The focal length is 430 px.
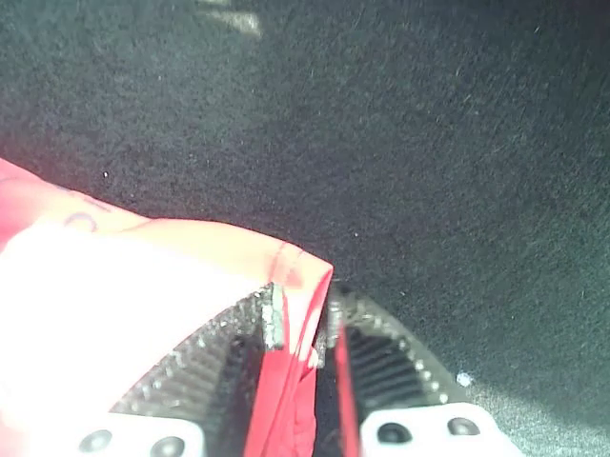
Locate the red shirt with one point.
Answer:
[113,287]

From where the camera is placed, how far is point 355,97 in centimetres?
18.3

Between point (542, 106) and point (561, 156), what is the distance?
0.077 ft

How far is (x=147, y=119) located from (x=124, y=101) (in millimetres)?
12

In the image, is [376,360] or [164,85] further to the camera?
[164,85]

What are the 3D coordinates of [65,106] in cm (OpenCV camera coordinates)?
(-9.9, -4.9, 18.3)

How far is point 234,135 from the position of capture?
184 millimetres

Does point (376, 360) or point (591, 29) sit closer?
point (376, 360)

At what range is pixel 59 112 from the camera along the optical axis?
18.3 centimetres

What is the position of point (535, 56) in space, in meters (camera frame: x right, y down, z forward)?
(0.098, -0.070, 0.182)

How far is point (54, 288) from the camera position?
150mm

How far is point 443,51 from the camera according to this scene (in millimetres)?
181

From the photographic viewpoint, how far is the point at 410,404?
8.6cm

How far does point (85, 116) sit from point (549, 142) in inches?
7.80

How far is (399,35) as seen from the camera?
0.18 metres

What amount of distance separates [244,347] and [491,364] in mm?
145

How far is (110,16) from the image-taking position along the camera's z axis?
0.17 m
